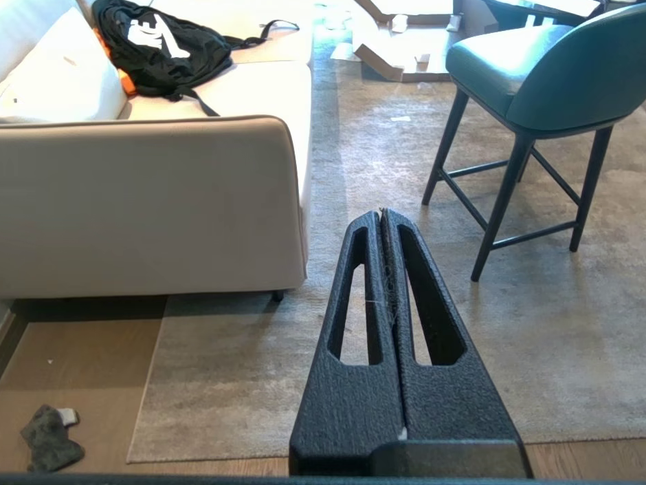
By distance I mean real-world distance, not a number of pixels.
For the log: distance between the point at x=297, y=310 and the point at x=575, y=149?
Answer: 1.35 meters.
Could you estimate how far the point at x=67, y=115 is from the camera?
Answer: 1.04 meters.
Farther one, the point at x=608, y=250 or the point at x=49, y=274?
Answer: The point at x=608, y=250.
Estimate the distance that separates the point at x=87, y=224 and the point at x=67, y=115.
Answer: 0.26 meters.
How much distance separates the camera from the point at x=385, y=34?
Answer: 2.46 meters.
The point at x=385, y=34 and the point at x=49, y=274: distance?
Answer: 2.08 meters.
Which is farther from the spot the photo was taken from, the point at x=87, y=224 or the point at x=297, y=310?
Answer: The point at x=297, y=310.
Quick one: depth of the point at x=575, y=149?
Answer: 1.79 meters.
